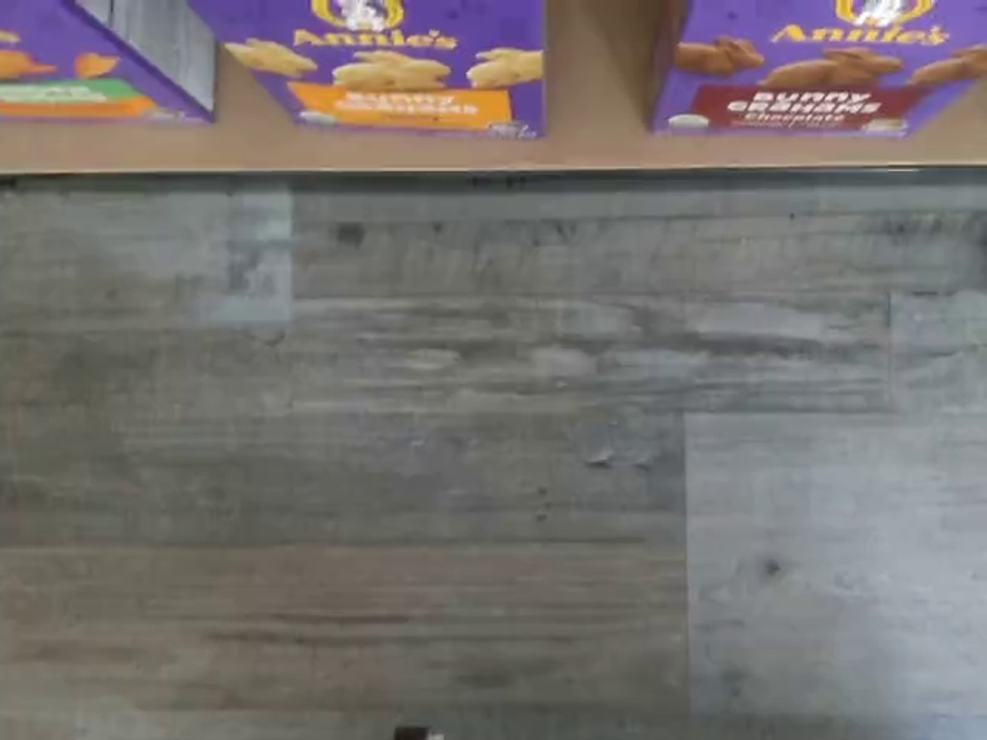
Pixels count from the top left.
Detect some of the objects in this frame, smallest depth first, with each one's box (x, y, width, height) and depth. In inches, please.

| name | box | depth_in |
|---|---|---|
| purple cracker box | [654, 0, 333, 137] | 15.8 |
| purple cracker box | [191, 0, 353, 139] | 15.9 |
| purple cracker box | [0, 0, 216, 123] | 17.2 |

